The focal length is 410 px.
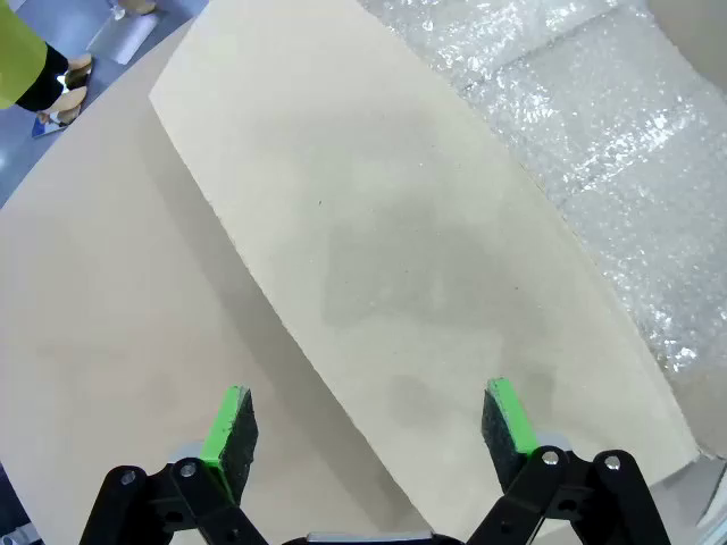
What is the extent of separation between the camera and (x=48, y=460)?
261 millimetres

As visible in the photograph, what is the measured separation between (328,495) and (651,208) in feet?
0.888

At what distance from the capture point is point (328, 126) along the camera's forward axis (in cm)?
17.6

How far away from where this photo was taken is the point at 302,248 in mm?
191

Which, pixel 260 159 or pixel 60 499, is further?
pixel 60 499

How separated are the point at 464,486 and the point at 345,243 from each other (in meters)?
0.125

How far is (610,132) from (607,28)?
94 mm

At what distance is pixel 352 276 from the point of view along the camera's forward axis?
0.181m

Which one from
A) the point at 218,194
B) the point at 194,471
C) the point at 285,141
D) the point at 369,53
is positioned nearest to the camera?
the point at 194,471

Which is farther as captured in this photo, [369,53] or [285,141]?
[285,141]

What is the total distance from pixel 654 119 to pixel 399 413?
0.824 feet

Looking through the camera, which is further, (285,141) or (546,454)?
(285,141)

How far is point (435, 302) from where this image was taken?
16.6 centimetres

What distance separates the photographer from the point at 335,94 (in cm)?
17.2

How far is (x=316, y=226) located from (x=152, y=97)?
162mm

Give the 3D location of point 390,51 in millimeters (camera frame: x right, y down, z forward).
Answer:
(12, -97, 158)

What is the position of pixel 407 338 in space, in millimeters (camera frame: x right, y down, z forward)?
(19, 26, 173)

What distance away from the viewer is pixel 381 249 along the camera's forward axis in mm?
173

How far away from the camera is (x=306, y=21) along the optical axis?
17.4 centimetres

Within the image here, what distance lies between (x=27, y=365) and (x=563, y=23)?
1.681 ft

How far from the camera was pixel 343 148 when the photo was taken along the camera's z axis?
174mm

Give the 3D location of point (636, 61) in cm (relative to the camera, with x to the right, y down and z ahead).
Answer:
(19.7, -15.6, 22.0)

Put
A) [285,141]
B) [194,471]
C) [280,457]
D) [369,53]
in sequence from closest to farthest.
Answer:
[194,471]
[369,53]
[285,141]
[280,457]
